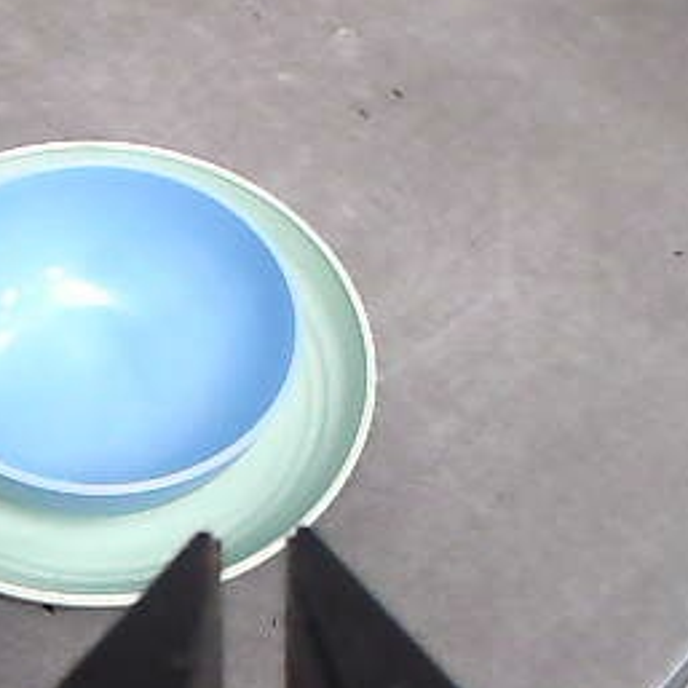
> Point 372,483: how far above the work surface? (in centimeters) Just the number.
0.0
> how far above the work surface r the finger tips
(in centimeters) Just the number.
27.2
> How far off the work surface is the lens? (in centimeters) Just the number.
38.5
